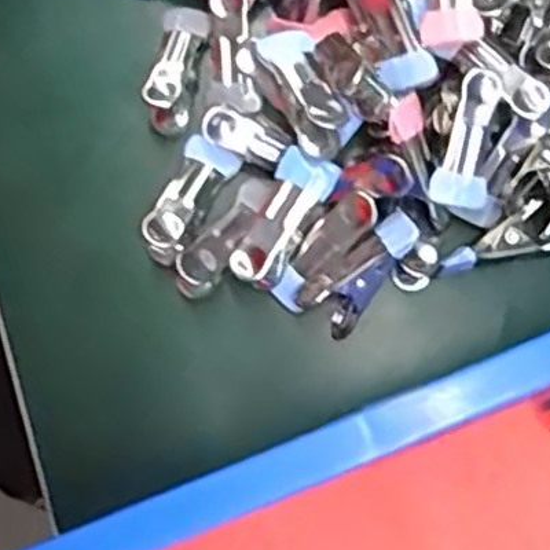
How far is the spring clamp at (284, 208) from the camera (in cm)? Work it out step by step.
Opposite edges: (316, 158), (249, 284)
Real span ≈ 5.3 cm
Apparent span = √((316 − 249)² + (284 − 158)²) = 143 px
Focal length ≈ 880 px
Distance = focal length × real span / apparent span = 880 × 5.3 / 143 = 32.6 cm
